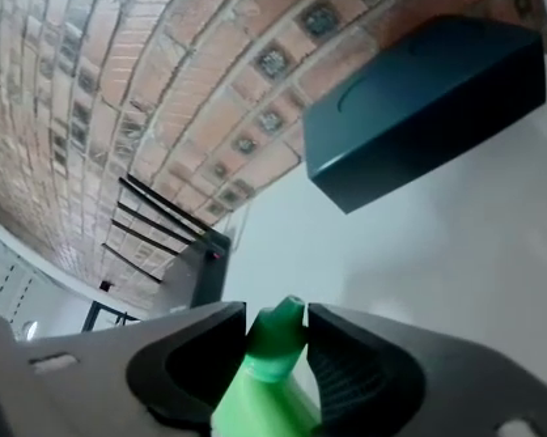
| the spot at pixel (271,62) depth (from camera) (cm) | 21.4 |
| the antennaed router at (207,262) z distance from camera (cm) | 31.6 |
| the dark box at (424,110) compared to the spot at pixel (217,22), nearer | dark box at (424,110) |
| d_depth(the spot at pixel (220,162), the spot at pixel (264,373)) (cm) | 25.0 |
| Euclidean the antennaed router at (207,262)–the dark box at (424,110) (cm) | 33.5 |
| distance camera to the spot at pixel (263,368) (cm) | 10.1 |
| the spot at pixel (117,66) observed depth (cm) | 21.1 |
